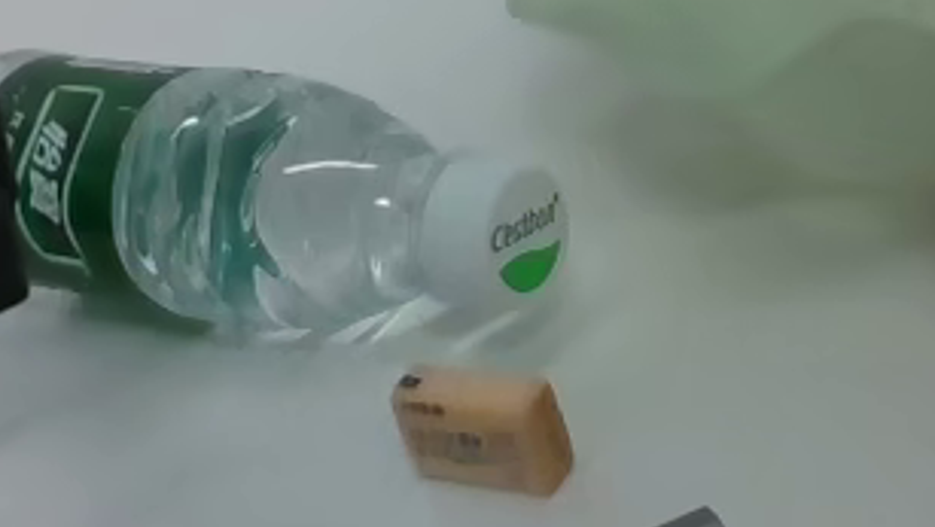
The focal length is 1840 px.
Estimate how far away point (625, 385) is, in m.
0.383
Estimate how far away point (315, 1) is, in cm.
61.1
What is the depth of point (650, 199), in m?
0.444
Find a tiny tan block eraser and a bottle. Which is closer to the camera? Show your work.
Tiny tan block eraser: pixel (476, 427), depth ≈ 35.4 cm
Bottle: pixel (260, 202), depth ≈ 40.2 cm
Depths: 35.4 < 40.2
Closer to the camera: tiny tan block eraser
